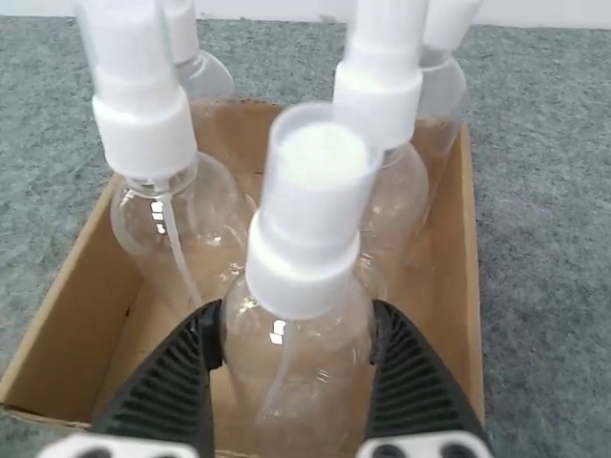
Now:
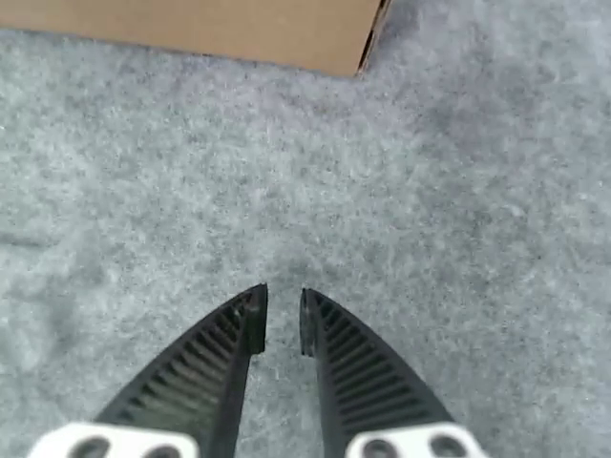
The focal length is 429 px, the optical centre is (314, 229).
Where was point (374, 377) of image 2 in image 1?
on the gripper
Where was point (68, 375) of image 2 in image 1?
out of view
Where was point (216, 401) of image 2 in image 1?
on the gripper
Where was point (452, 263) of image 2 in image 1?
out of view
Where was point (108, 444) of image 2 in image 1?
on the gripper
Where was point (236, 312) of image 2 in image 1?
on the gripper
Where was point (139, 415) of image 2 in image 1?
on the gripper
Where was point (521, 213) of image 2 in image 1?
out of view
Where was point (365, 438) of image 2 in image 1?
on the gripper
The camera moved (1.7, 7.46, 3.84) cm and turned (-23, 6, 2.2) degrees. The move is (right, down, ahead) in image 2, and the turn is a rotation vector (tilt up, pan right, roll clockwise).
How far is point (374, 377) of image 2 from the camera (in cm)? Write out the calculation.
Same point in image 1: it moves with the camera, so can't triangulate
Depth ≈ 9.5 cm
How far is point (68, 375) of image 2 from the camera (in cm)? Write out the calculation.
Same point in image 1: out of view, so can't triangulate
Depth ≈ 13.8 cm
